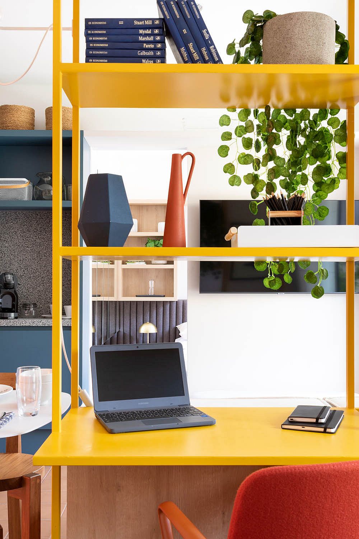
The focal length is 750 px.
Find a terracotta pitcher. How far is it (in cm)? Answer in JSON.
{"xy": [177, 203], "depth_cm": 216.0}
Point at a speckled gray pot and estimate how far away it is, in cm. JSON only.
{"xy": [299, 38], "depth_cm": 206.2}
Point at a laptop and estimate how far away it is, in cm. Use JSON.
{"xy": [143, 388], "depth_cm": 217.5}
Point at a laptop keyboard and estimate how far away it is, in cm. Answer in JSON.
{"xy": [149, 414], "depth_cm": 210.5}
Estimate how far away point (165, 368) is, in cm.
220.1
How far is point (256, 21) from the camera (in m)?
2.160
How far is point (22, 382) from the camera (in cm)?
240.7
